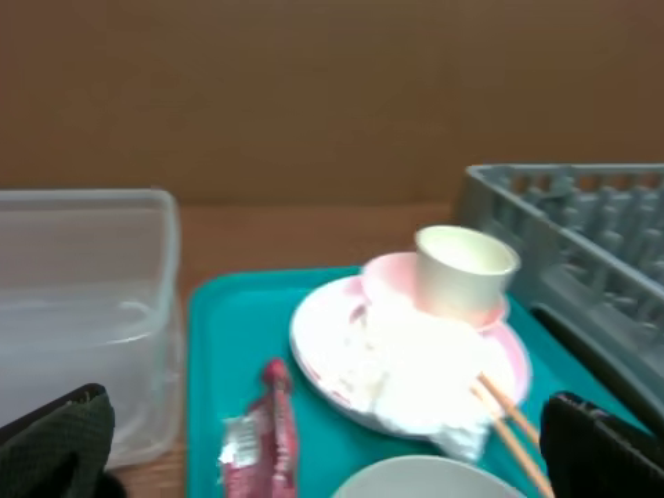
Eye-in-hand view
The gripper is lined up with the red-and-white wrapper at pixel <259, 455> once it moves 4.2 centimeters to the left and 15.7 centimeters down.
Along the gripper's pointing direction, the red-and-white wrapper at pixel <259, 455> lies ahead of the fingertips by 11.6 centimeters.
